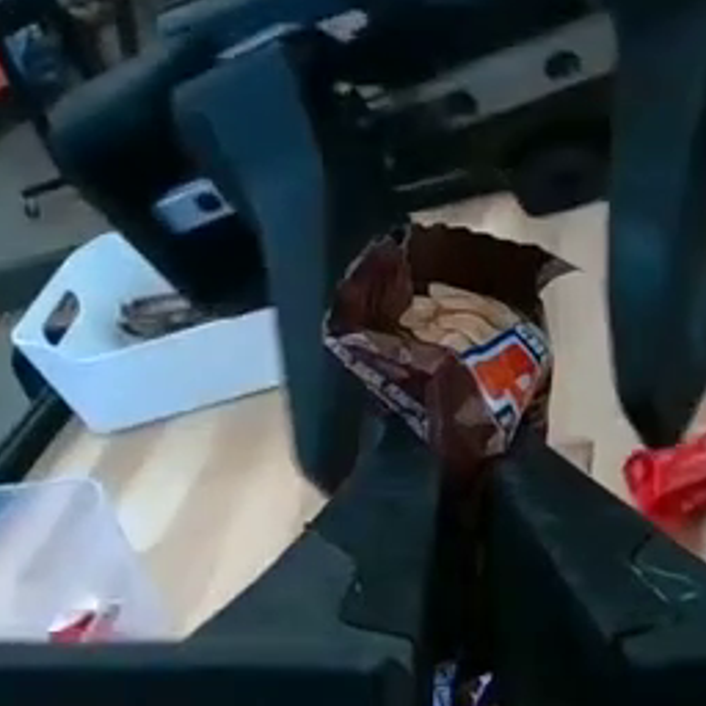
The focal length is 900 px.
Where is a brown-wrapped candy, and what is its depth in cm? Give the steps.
Position in the image: (437, 313)
Endpoints: (327, 327), (550, 365)
Span in the image = √((550 − 327)² + (365 − 327)²) = 226 px
Actual span ≈ 2.7 cm
Distance from the camera = focal length × actual span ÷ span in the image = 900 × 2.7 ÷ 226 = 10.8 cm
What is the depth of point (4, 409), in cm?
279.7
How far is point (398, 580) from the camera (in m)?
0.066
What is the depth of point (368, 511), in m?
0.079
